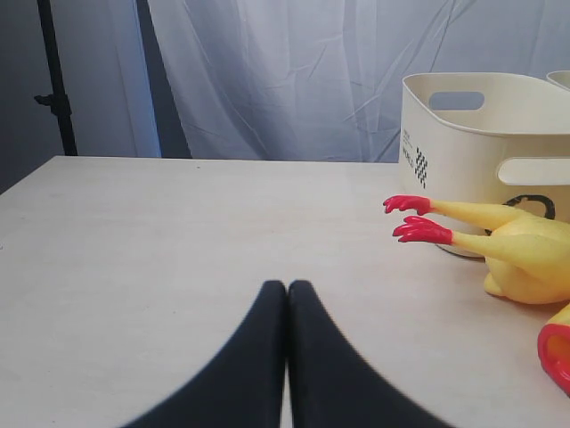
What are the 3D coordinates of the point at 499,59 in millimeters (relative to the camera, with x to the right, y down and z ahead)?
(364, -227, 748)

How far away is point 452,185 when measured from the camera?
43.6 centimetres

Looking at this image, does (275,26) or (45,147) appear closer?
(275,26)

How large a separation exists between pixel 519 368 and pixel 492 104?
1.298ft

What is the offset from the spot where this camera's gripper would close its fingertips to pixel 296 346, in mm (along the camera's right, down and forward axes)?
(1, -2, -34)

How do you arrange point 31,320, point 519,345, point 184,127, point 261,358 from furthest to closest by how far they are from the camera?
1. point 184,127
2. point 31,320
3. point 519,345
4. point 261,358

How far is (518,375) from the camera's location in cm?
33.6

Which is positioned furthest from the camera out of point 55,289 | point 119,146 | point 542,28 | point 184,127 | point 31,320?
point 119,146

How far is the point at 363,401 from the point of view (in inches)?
2.56

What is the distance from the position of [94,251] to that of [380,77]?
555 mm

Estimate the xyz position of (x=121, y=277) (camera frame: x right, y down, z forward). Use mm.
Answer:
(-163, 84, 443)

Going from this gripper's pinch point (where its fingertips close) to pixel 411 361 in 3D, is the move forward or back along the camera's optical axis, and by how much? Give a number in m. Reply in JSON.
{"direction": "forward", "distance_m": 0.228}

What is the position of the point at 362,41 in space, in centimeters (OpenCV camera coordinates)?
(13.6, -26.3, 76.0)

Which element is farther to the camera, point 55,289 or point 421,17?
point 421,17

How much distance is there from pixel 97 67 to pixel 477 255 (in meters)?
0.904

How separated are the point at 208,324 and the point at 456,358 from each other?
0.675 ft

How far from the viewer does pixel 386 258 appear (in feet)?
1.537

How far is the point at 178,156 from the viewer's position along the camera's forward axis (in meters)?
1.064

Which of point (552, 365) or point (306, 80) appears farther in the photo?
point (306, 80)

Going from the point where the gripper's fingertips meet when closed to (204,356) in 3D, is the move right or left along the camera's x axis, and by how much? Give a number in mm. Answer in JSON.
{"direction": "left", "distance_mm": 66}

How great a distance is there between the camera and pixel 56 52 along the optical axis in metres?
0.746

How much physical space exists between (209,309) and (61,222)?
25.6 cm

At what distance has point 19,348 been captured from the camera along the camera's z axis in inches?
14.30

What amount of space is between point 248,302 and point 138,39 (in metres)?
0.749

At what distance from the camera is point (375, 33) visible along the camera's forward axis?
2.463 ft

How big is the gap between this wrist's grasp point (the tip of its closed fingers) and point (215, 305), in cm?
30.2

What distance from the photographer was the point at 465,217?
0.399 metres
